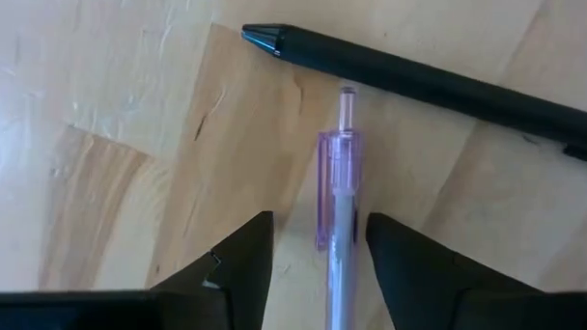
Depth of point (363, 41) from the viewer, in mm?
90 millimeters, roughly.
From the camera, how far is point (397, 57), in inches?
That's 3.4 inches.
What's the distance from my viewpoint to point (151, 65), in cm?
Roughly 9.6 centimeters from the viewpoint.
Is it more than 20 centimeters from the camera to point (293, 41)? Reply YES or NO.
NO.
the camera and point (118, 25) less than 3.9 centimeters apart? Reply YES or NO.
NO.
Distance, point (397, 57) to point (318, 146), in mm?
My estimate is 34 millimeters.
